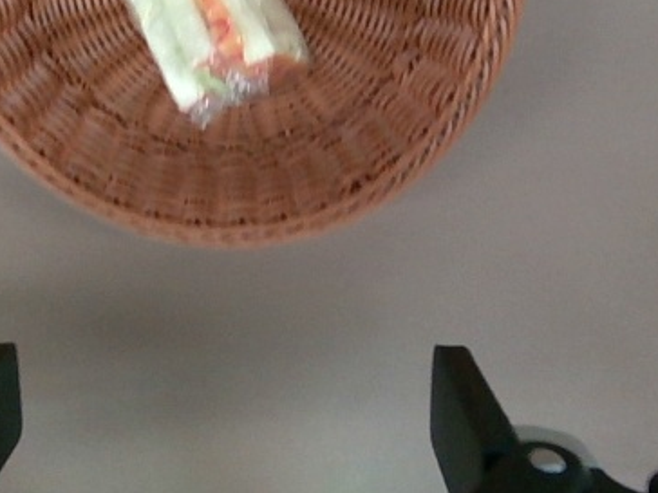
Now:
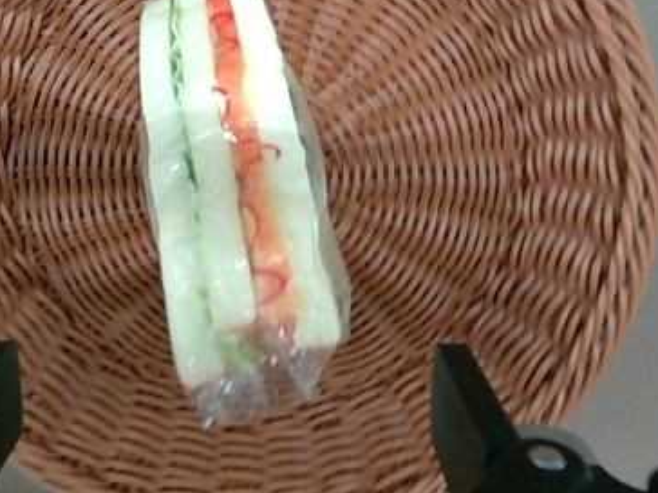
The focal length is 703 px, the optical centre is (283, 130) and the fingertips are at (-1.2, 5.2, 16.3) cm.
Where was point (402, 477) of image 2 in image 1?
[389, 158]
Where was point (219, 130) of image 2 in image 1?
out of view
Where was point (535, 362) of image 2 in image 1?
[464, 46]
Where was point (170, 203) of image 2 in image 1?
out of view
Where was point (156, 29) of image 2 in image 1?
out of view
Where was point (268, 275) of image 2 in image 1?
[217, 24]
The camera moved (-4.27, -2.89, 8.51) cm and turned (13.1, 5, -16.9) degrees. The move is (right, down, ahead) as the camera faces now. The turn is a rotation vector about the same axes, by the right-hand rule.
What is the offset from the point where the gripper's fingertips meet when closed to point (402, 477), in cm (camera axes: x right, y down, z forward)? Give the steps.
Match in image 1: (389, 158)
Lens distortion: small
Without the rotation = (389, 158) rotated by (-13.1, -5, 16.9) degrees = (293, 342)
Disparity in y = 342 - 477 = -135 px
Pixels from centre = 342 - 130 = 212 px
Depth = (focal length × move down - pixels from centre × move ahead) / disparity = (703 × (-2.89) - 212 × 8.51) / (-135) = (-2031.67 - 1804.12) / (-135) = -3835.79 / (-135) = 28.4 cm
Right of the camera = (x - centre x) × depth / focal length = (402 - 283) × 28.4 / 703 = 4.8 cm
Down from the camera = (y - centre y) × depth / focal length = (477 - 130) × 28.4 / 703 = 14.0 cm
Offset = (right, down, depth) - fingertips = (4.8, 14.0, 28.4) - (-1.2, 5.2, 16.3) = (6.0, 8.8, 12.1) cm
If I closed now, would that point be between the fingertips? no
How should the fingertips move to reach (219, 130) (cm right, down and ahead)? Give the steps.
Match in image 1: out of view, so can't triangulate
Depth ≈ 22.2 cm
Right of the camera = (x - centre x) × depth / focal length = (219 - 283) × 22.2 / 703 = -2.0 cm
Down from the camera = (y - centre y) × depth / focal length = (130 - 130) × 22.2 / 703 = 0.0 cm
Offset = (right, down, depth) - fingertips = (-2.0, 0.0, 22.2) - (-1.2, 5.2, 16.3) = (-0.8, -5.2, 5.9) cm
If I closed now, would that point be between the fingertips? no
